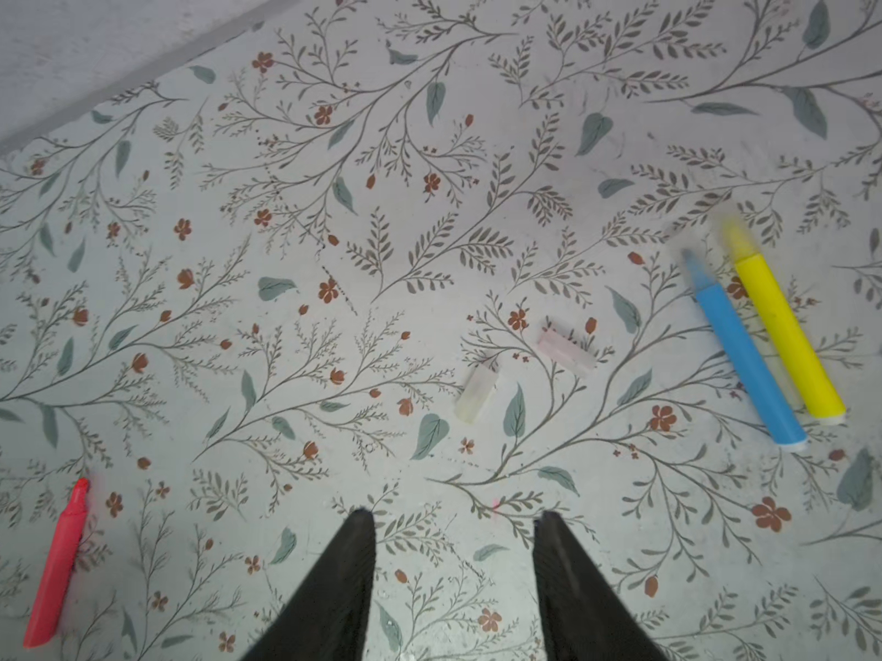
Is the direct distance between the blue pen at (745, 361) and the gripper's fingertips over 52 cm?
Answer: No
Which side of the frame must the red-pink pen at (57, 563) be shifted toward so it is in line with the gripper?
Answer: Right
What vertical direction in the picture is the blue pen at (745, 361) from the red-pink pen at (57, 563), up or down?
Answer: Up
